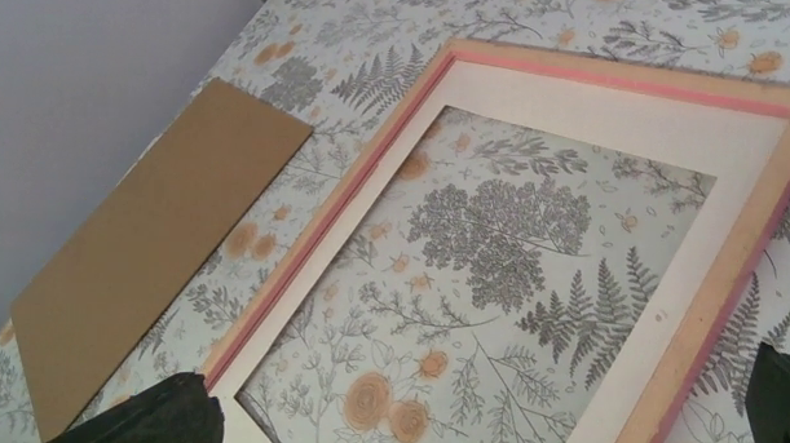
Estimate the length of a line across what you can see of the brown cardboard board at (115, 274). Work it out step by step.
Real size ≈ 40.7 cm
Opposite edges: (27, 380), (259, 102)
Size in the image = √((259 - 27)² + (380 - 102)²) = 362 px
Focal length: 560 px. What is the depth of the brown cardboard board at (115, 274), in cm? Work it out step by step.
Depth = focal length × real size / size in the image = 560 × 40.7 / 362 = 63.0 cm
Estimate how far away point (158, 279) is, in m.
0.595
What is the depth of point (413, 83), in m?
0.564
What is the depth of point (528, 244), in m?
0.392
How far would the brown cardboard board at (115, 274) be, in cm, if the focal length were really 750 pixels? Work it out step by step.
Depth = focal length × real size / size in the image = 750 × 40.7 / 362 = 84.3 cm
